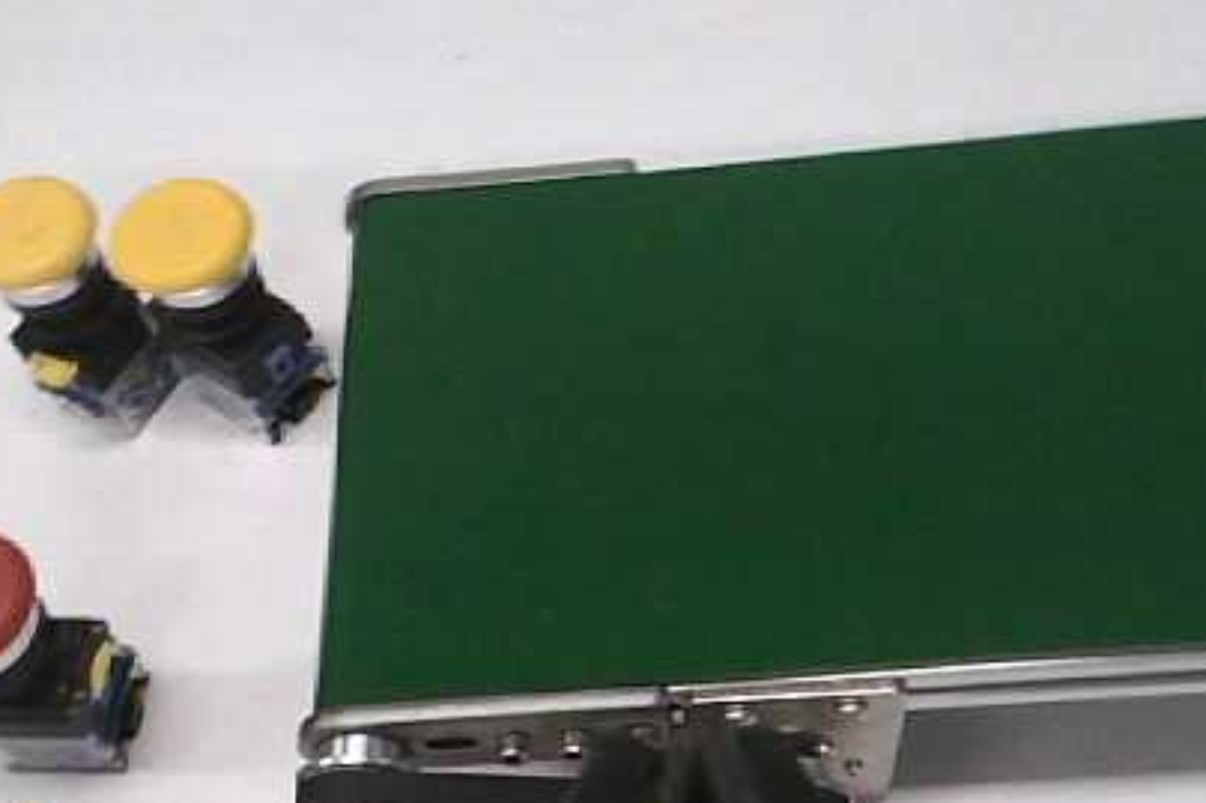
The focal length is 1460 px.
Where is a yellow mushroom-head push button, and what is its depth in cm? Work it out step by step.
Location: (243, 344)
Opposite edges: (149, 189), (303, 420)
Span in the image = √((303 - 149)² + (420 - 189)²) = 278 px
Actual span ≈ 8.0 cm
Distance from the camera = focal length · actual span / span in the image = 1460 · 8.0 / 278 = 42.0 cm
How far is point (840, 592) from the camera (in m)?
0.322
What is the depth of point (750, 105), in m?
0.493
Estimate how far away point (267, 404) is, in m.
0.424
